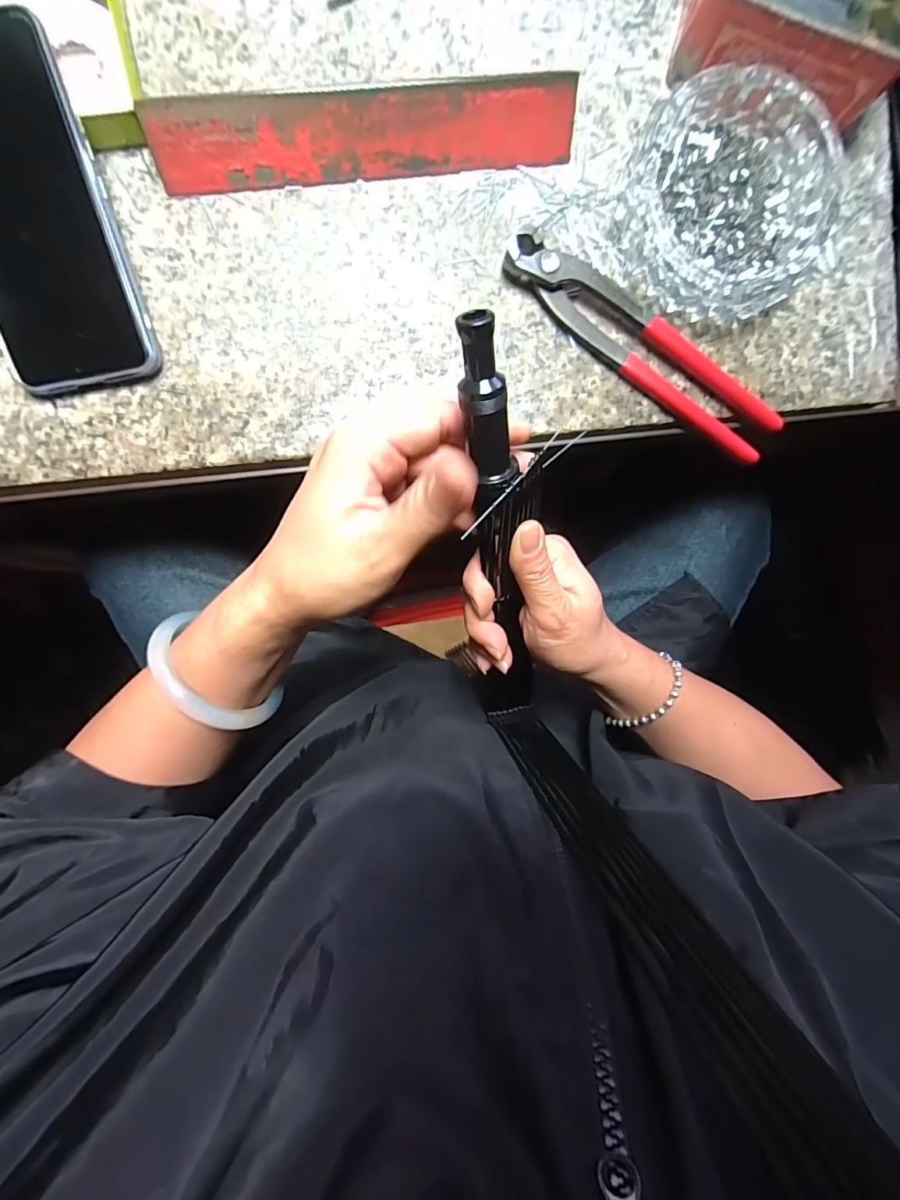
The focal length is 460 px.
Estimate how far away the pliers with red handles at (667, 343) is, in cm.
27.9
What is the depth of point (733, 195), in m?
0.257
